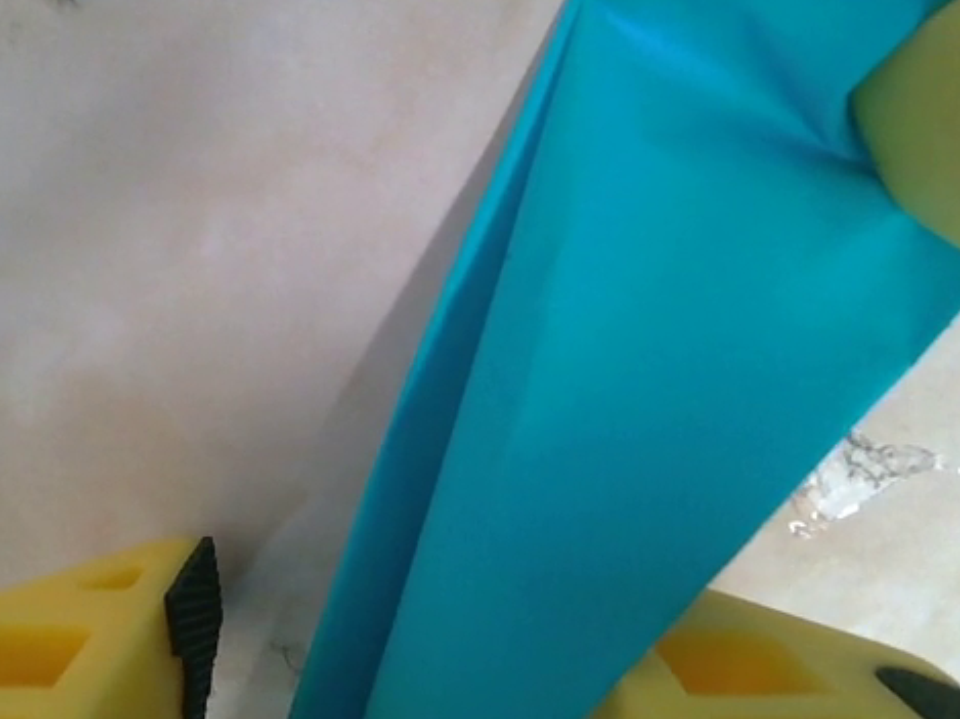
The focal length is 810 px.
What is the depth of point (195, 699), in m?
0.088
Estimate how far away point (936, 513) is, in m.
0.089
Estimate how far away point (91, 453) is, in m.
0.093
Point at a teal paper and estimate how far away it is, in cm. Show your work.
Pixel: (692, 285)
Endpoints: (482, 207), (889, 384)
Size in pixels = sqrt((889 - 482)^2 + (384 - 207)^2) = 444 px
True size ≈ 4.3 cm
Distance = focal length * true size / size in pixels = 810 * 4.3 / 444 = 7.8 cm
